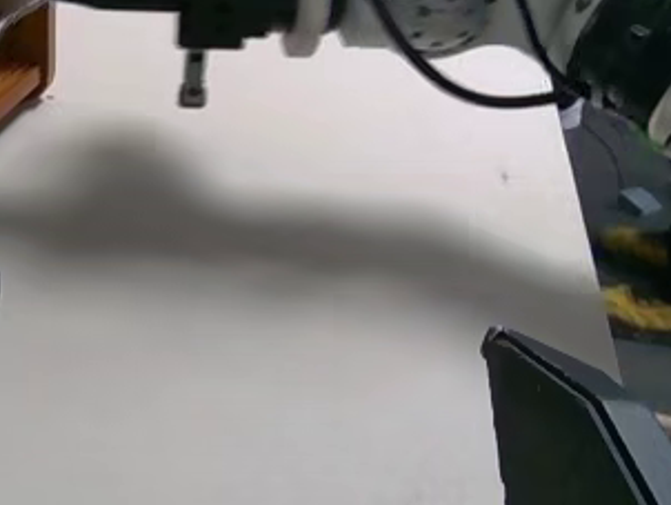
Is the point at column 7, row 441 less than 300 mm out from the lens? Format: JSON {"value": true}
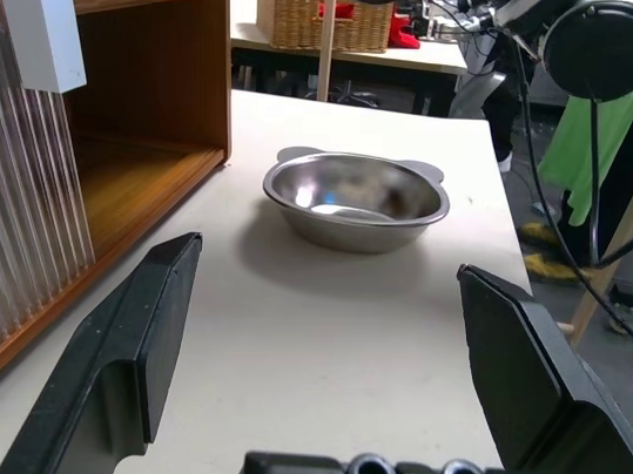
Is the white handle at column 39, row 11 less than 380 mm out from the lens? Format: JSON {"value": true}
